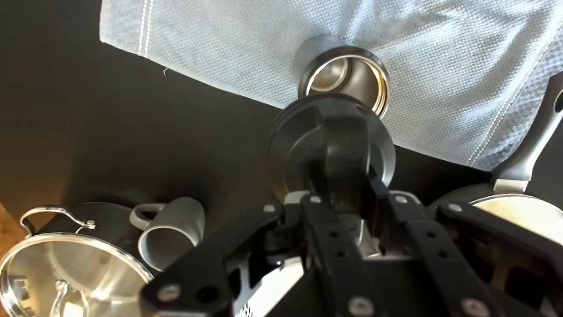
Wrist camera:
Query: Is pixel <125, 258> farther from the camera than the lid @ <332, 132>?
A: No B: Yes
Result: B
Query: Guess how far pixel <239, 24> is from the lens.
A: 457 mm B: 248 mm C: 843 mm D: 135 mm
Result: A
Query: Give the depth of pixel <14, 258> relative to the camera.
A: 497 mm B: 848 mm C: 291 mm
Result: A
Query: At what distance from the camera does pixel <127, 113> appear?
A: 511 mm B: 949 mm
Result: A
Query: I want to know how far pixel <496, 98> is from the camera.
A: 511 mm B: 364 mm
Result: A
Query: How much distance separates the camera from pixel <498, 52>?
A: 326 mm B: 481 mm
Result: B
Query: Compute the depth of pixel <224, 83> in camera coordinates.
A: 236 mm B: 492 mm
Result: B
